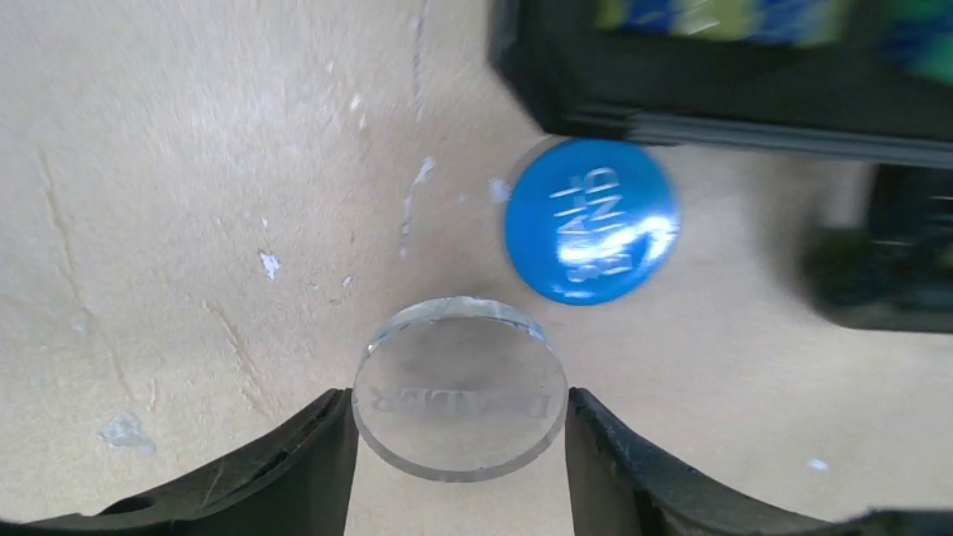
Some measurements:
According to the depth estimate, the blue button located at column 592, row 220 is 15.6 centimeters from the camera.
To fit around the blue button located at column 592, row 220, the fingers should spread 4.9 centimeters.
